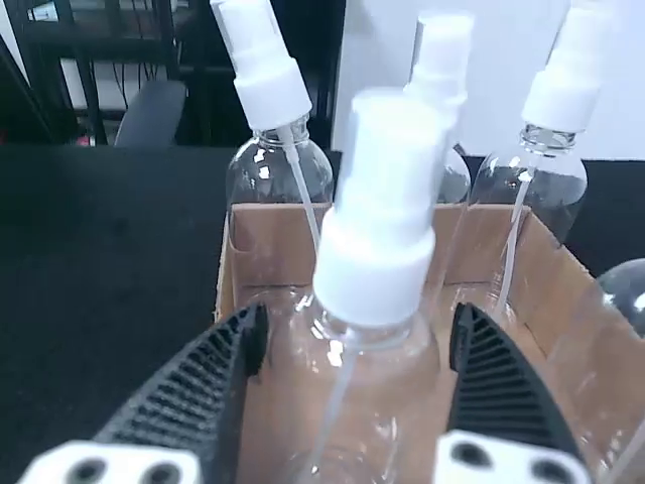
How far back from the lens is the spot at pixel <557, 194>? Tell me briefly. From the viewpoint of this photo, the spot at pixel <557, 194> is 17.4 centimetres away.
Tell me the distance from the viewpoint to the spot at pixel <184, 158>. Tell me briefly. The spot at pixel <184, 158> sits 33.0 centimetres from the camera.
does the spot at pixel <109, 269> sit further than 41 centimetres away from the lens No.
